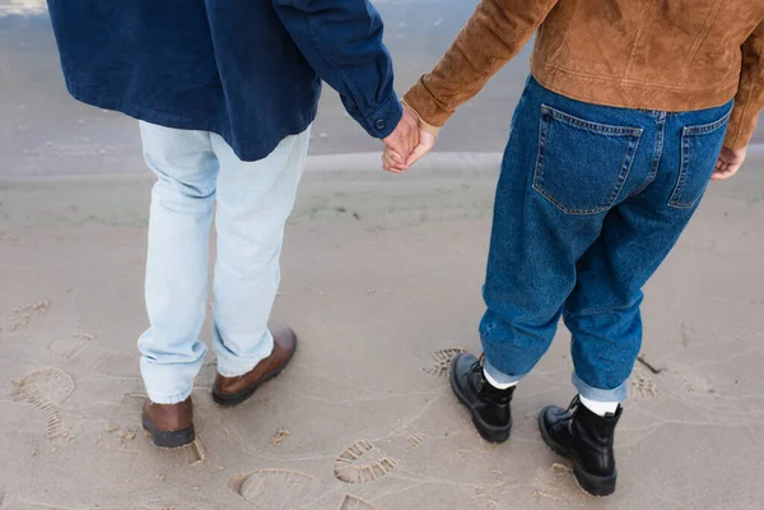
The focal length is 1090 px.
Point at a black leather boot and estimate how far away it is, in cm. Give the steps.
Pixel: (583, 444)
Endpoints: (553, 406), (614, 491)
Size in the image = √((614 − 553)² + (491 − 406)²) = 105 px
Physical size ≈ 24.7 cm
Distance from the camera = focal length × physical size / size in the image = 1090 × 24.7 / 105 = 256.4 cm
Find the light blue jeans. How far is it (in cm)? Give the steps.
Pixel: (189, 253)
Endpoints: (181, 400), (227, 145)
Size in the image = √((227 − 181)² + (400 − 145)²) = 259 px
Physical size ≈ 57.9 cm
Distance from the camera = focal length × physical size / size in the image = 1090 × 57.9 / 259 = 243.7 cm
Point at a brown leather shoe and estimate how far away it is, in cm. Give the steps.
Pixel: (257, 374)
Endpoints: (218, 403), (296, 338)
Size in the image = √((296 − 218)² + (403 − 338)²) = 102 px
Physical size ≈ 25.5 cm
Distance from the camera = focal length × physical size / size in the image = 1090 × 25.5 / 102 = 272.5 cm
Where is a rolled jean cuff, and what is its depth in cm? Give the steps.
Pixel: (600, 393)
Endpoints: (573, 384), (628, 395)
Size in the image = √((628 − 573)² + (395 − 384)²) = 56 px
Physical size ≈ 13.0 cm
Distance from the camera = focal length × physical size / size in the image = 1090 × 13.0 / 56 = 253.0 cm
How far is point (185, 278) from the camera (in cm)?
245.5
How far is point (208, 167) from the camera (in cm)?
237.6
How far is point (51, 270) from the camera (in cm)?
309.6
